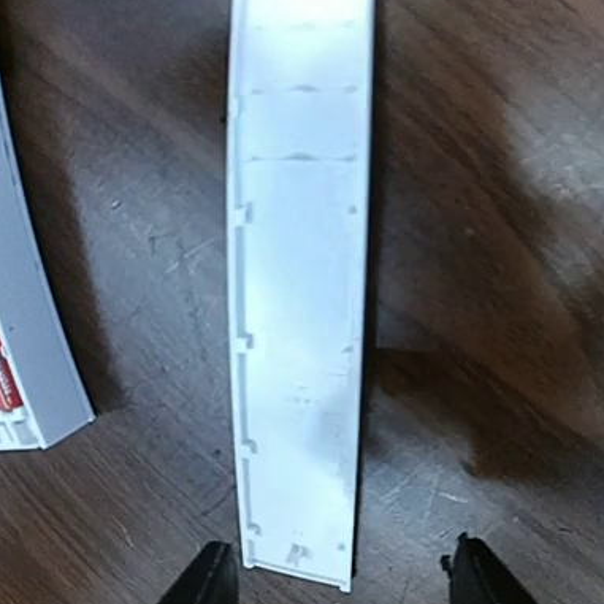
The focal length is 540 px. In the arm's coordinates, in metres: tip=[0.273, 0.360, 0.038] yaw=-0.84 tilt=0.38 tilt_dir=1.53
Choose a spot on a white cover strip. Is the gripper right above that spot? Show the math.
White cover strip: pixel (302, 38)
Spot straight below the gripper: (374, 503)
Error right in the picture ≈ -0.013 m
Error up in the picture ≈ 0.100 m
Picture right, in the arm's axes = (cos(yaw), sin(yaw)) = (cos(-0.84), sin(-0.84)) = (0.667, -0.745)
Picture up, in the arm's axes = (-sin(yaw), cos(yaw)) = (0.745, 0.667)
Move = error right * picture right + error up * picture up = -0.013 * (0.667, -0.745) + 0.100 * (0.745, 0.667) = (0.066, 0.076) m
Target = tip + move = (0.273, 0.360) + (0.066, 0.076) = (0.339, 0.436) m
Length of the move = sqrt(0.066^2 + 0.076^2) = 0.101 m
Lined up (within 0.02 m)? 0.101 >= 0.02, so no
